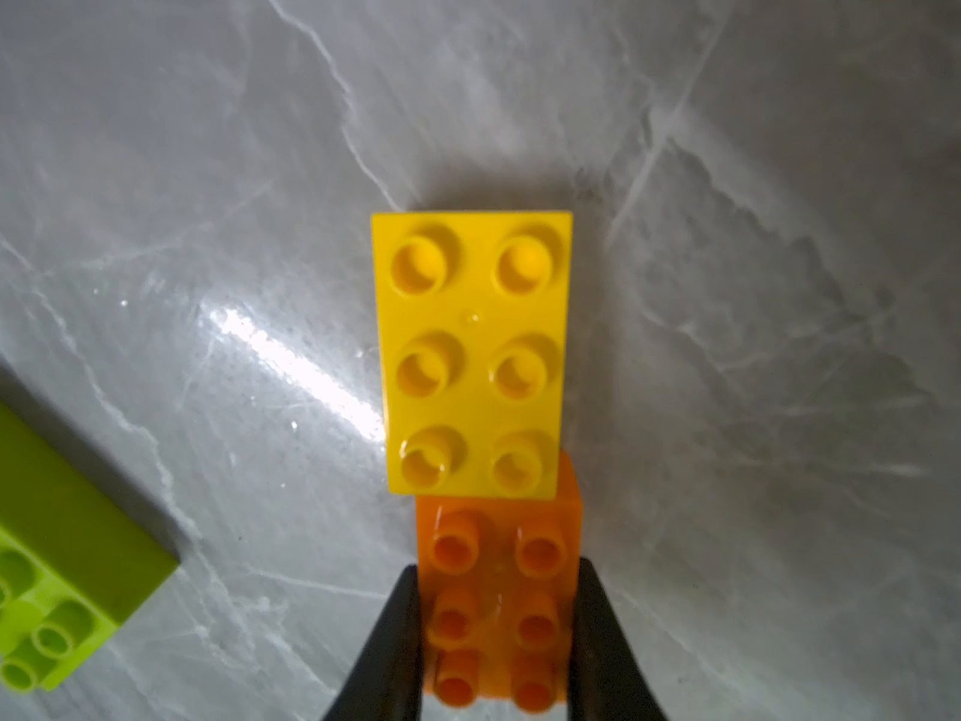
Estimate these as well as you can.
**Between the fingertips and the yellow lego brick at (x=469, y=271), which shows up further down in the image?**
The fingertips are further down in the image.

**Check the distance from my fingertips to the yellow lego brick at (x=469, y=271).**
Close to 0.070 meters.

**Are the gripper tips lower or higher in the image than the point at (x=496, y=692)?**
The gripper tips are higher in the image.

